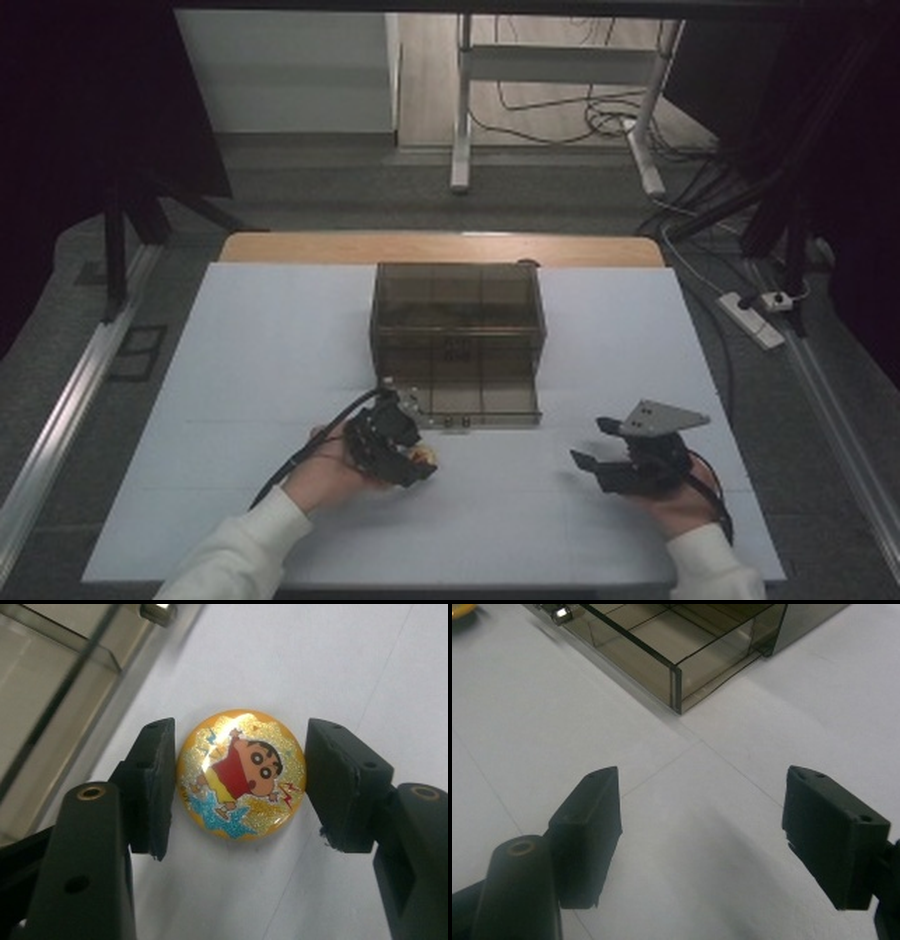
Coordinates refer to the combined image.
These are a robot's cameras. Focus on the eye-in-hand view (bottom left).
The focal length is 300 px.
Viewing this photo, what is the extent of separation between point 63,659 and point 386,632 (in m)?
0.136

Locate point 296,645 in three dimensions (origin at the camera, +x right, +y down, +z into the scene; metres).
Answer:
(0.030, -0.053, 0.127)

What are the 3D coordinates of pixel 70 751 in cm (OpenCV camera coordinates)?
(-5.8, -0.8, 11.5)

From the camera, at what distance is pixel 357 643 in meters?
0.130

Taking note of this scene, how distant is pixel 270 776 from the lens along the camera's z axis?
92mm

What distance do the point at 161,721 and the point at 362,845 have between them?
0.072 metres

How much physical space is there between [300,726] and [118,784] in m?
0.077

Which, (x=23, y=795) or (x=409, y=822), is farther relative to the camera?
(x=23, y=795)

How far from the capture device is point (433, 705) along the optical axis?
129mm

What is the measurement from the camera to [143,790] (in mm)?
75

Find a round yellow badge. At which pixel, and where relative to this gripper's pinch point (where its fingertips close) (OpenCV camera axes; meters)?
[241,773], offset (0.002, 0.005, -0.015)

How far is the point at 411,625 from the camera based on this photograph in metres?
0.133

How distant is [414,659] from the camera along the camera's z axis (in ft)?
0.431

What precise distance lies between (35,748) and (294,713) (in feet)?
0.332

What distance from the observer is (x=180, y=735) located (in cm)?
11.8

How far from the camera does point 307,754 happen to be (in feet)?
0.335

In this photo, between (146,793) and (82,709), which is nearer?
(146,793)
